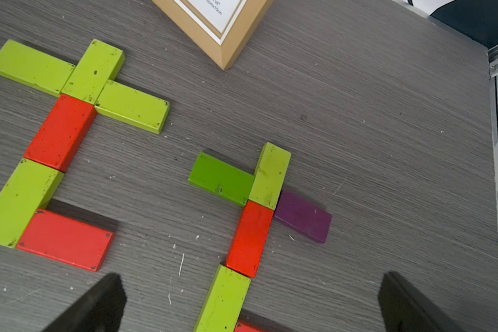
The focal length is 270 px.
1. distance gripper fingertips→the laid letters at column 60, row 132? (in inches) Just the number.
8.7
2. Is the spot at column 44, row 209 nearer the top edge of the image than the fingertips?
yes
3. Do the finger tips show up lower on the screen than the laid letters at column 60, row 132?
yes
